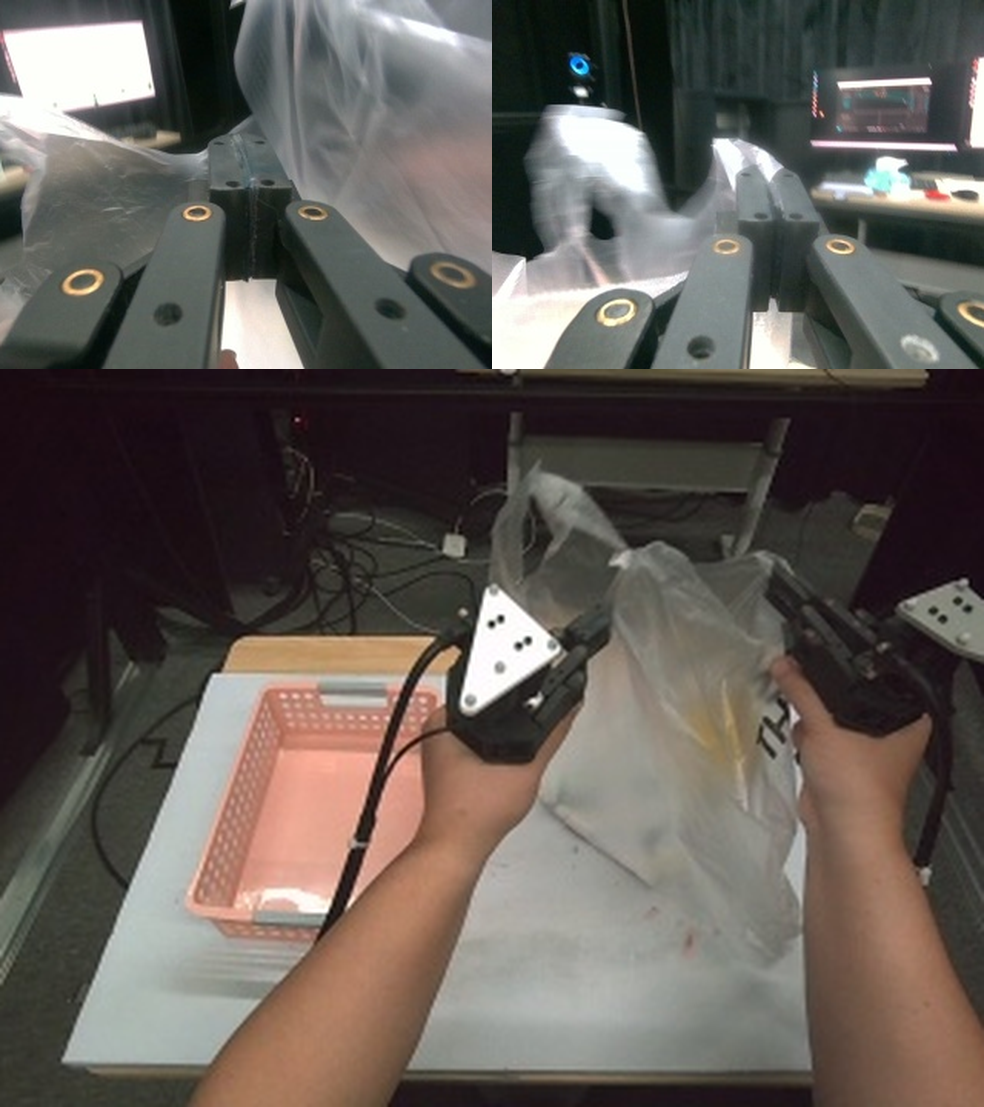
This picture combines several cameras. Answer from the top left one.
- how much farther pixel (157, 47) is than pixel (290, 234): 1.6 m
- pixel (270, 228)–pixel (157, 47) distance: 1.8 m
- pixel (257, 237) observed depth: 0.1 m
- pixel (270, 228) or pixel (108, 36) farther away: pixel (108, 36)
